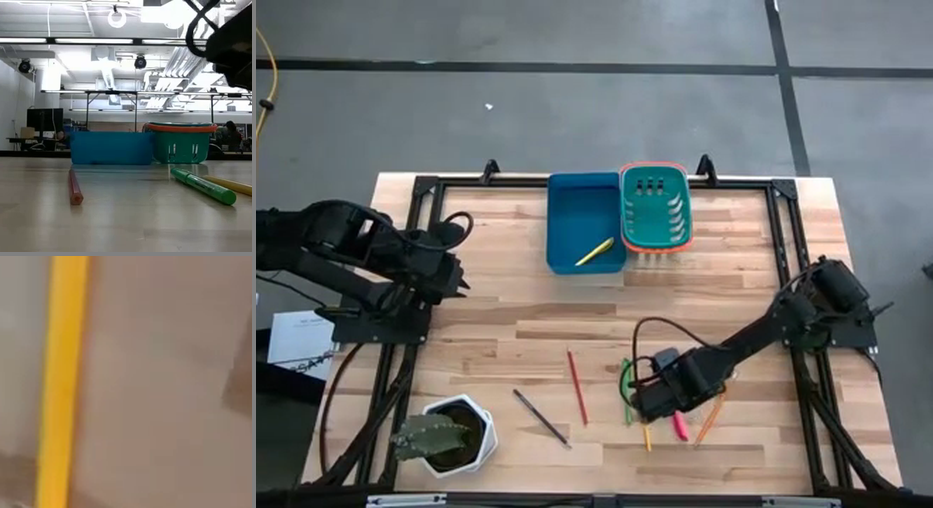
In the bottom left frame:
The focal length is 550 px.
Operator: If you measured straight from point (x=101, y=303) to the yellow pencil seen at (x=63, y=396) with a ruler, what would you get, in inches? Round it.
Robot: About 1 in apart.
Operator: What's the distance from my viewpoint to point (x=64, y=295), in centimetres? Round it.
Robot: Maybe 12 cm.
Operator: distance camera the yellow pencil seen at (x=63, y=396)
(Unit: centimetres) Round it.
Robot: Around 13 cm.
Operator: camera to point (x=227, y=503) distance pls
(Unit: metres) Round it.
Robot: Approximately 0.13 m.
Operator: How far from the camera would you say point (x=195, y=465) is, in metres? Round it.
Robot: About 0.13 m.
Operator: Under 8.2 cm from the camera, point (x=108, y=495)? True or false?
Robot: False
